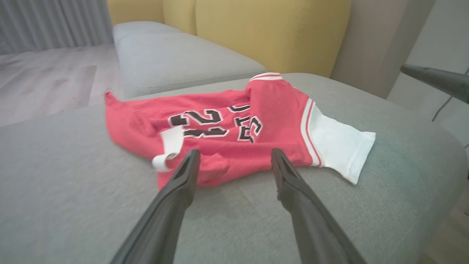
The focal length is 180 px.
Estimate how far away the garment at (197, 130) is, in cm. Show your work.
True span ≈ 39.4 cm
Edge pixels: (109, 132), (352, 127)
Span in pixels = √((352 - 109)² + (132 - 127)²) = 243 px
Depth = focal length · true span / span in pixels = 180 · 39.4 / 243 = 29.2 cm
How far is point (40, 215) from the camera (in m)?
0.161
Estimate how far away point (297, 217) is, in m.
0.072
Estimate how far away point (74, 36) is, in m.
2.576
